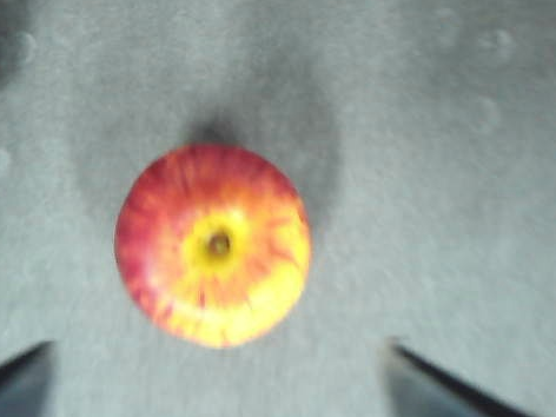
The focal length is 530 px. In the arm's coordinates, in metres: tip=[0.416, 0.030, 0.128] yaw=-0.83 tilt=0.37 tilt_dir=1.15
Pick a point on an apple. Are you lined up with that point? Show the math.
Apple: at (212, 243)
Going straight down, the gripper lands at: (243, 321)
Offset right in the picture ≈ -0.011 m
Offset up in the picture ≈ 0.026 m
Picture right, in the arm's axes = (cos(yaw), sin(yaw)) = (cos(-0.83), sin(-0.83)) = (0.675, -0.738)
Picture up, in the arm's axes = (-sin(yaw), cos(yaw)) = (0.738, 0.675)
Move = offset right × picture right + offset up × picture up = -0.011 × (0.675, -0.738) + 0.026 × (0.738, 0.675) = (0.012, 0.026) m
New position = tip + move = (0.416, 0.030) + (0.012, 0.026) = (0.428, 0.056) m
Length of the move = √(0.012² + 0.026²) = 0.029 m
Lined up (within 0.02 m)? 0.029 ≥ 0.02, so no
